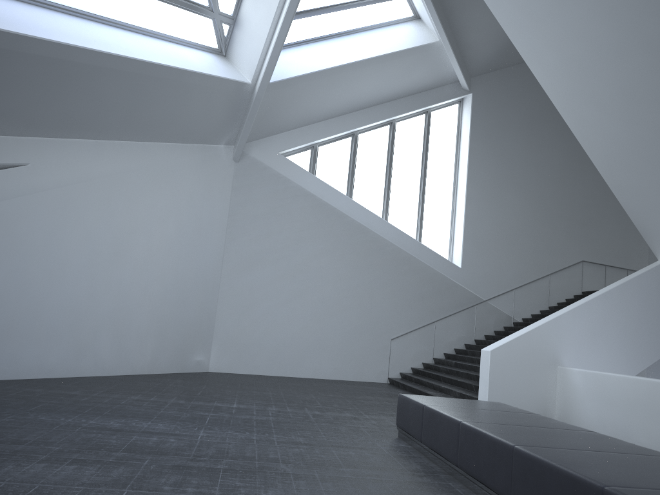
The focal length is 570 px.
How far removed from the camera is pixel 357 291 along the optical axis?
16.5 m

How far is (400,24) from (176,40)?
695 cm

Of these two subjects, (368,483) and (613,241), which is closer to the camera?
(368,483)

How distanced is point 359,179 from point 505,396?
9090 mm

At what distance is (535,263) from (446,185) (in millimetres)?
4087

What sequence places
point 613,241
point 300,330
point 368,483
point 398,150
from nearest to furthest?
point 368,483 < point 300,330 < point 398,150 < point 613,241

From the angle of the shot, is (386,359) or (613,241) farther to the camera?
(613,241)

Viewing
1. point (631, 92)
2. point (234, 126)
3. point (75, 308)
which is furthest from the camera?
point (234, 126)

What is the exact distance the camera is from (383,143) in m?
18.1

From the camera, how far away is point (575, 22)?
9.33m

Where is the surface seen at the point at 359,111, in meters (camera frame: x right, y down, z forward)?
(0.90, -4.07, 17.16)

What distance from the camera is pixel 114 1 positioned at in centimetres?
1048

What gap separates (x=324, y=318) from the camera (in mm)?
16049

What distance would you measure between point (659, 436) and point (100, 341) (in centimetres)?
980

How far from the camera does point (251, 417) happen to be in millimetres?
8145

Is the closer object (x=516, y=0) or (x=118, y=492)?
(x=118, y=492)

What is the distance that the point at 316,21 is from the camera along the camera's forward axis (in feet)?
48.4

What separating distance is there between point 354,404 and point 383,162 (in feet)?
30.3

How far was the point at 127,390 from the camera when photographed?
31.8 feet

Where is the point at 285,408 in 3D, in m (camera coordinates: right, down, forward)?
(-0.73, 2.64, 9.40)

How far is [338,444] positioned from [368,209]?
10784mm

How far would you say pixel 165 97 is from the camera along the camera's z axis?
1182cm

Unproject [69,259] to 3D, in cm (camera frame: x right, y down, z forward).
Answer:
(-482, 22, 1059)
